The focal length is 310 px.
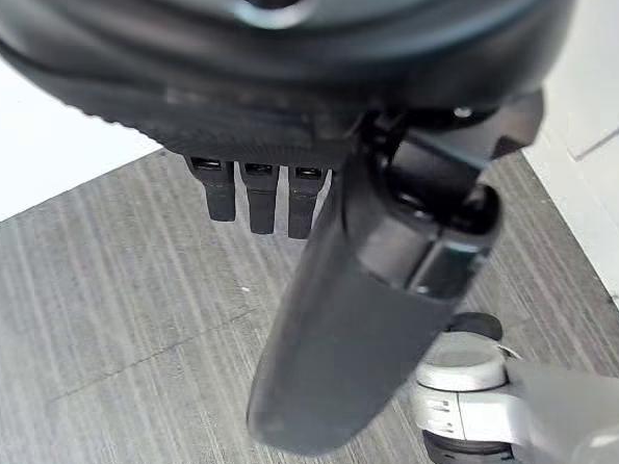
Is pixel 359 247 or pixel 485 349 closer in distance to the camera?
pixel 359 247

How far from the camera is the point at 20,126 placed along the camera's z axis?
0.573 metres

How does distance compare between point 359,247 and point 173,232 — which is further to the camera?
point 173,232

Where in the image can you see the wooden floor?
(103, 323)

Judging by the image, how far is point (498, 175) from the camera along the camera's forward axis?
680mm

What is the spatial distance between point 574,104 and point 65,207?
1.066m

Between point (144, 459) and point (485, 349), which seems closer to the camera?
point (485, 349)

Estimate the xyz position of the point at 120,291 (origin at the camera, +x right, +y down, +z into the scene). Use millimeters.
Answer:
(-421, 134, 713)

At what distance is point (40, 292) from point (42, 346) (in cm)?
12.2

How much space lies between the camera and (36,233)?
773 millimetres

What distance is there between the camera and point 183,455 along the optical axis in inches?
24.97

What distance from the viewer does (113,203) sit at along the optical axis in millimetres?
757

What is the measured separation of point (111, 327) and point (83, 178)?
0.346m

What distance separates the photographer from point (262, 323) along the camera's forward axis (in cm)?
63.7

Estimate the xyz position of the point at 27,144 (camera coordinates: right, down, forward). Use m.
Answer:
(-0.529, -0.164, 0.609)

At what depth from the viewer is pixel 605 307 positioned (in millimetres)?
599

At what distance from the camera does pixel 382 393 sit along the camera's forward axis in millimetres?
85

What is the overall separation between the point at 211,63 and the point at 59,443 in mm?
941
